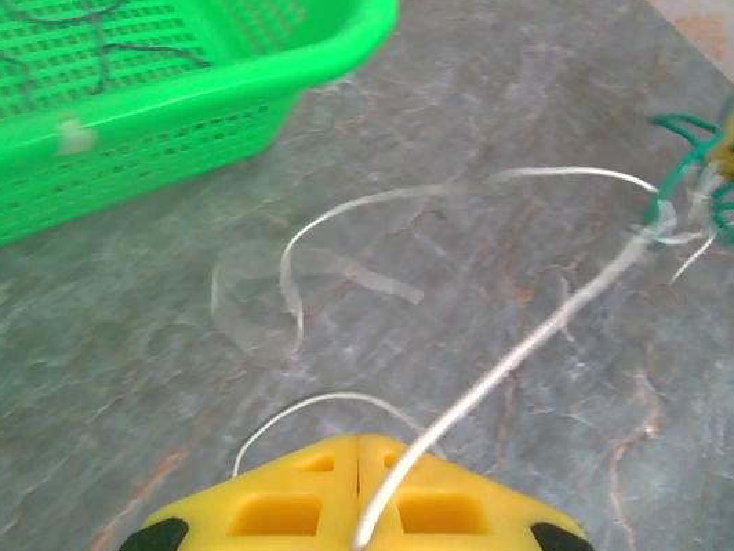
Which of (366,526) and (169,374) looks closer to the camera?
(366,526)

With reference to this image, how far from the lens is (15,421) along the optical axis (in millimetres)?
193

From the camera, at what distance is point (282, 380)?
0.232 metres

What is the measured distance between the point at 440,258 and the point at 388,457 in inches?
8.30

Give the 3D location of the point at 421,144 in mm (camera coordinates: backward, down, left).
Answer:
(-322, -78, -32)

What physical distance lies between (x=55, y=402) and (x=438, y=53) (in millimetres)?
308

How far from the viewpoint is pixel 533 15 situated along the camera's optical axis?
426 millimetres

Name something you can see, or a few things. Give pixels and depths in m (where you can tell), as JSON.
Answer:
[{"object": "slack cream curl", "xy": [287, 269], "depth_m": 0.256}, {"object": "cream-white wire", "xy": [509, 359]}]

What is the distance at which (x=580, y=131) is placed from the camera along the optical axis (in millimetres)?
375

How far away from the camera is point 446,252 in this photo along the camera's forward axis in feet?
0.955

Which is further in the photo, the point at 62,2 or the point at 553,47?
the point at 553,47

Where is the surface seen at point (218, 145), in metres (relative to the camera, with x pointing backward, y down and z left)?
(-0.231, -0.056, 0.064)

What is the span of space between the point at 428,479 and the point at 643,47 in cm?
49.5

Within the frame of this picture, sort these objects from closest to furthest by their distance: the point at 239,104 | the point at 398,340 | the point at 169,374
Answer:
the point at 239,104, the point at 169,374, the point at 398,340

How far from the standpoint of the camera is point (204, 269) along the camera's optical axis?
0.243m

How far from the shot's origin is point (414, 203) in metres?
0.299

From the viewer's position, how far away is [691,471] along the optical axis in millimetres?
276
